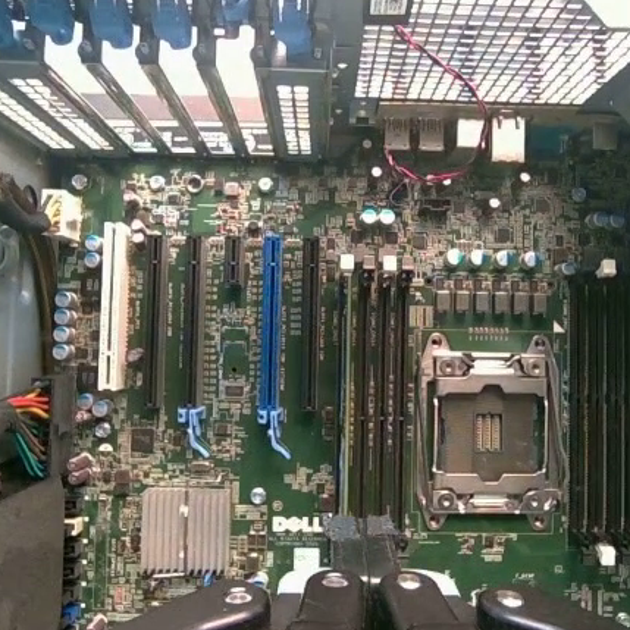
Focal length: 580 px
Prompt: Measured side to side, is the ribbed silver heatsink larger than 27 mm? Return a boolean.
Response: True

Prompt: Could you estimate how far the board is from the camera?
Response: About 314 mm.

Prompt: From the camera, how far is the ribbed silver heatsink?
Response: About 296 mm.

